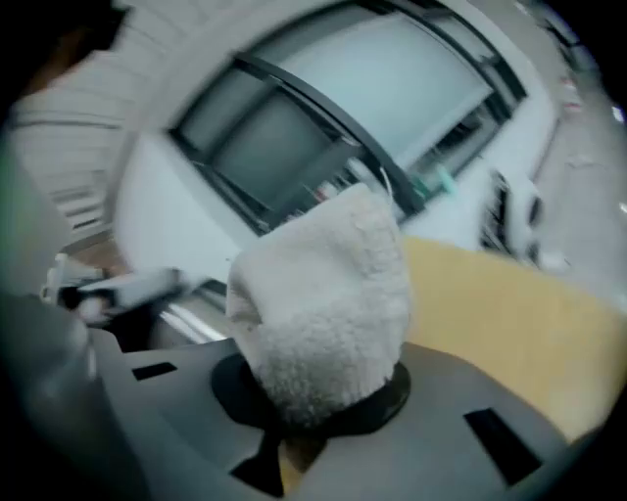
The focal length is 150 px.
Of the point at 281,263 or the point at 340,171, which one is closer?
the point at 281,263

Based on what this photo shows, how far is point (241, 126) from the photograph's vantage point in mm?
899

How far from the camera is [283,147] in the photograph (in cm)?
101.8

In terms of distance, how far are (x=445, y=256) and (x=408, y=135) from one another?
1.04m

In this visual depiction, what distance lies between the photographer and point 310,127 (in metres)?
0.95

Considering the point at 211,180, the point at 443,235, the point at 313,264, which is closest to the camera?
the point at 313,264

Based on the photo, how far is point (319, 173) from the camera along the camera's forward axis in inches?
33.97

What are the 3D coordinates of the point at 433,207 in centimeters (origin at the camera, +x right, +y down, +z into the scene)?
(77.6, -28.6, 79.8)

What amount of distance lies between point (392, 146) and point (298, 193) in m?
0.70

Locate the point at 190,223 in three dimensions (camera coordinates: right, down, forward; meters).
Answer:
(-0.775, -0.175, 0.762)

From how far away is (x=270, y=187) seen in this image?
1157 mm

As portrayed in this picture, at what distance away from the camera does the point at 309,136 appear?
0.99 m

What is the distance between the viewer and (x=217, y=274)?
0.84 meters

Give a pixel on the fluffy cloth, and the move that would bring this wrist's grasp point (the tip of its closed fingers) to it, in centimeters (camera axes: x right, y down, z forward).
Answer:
(322, 293), offset (1.0, -4.0, -6.1)

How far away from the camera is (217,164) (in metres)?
1.01

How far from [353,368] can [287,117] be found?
1.40 meters

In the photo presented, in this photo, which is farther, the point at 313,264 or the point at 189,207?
the point at 189,207

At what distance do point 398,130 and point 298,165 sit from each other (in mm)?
774
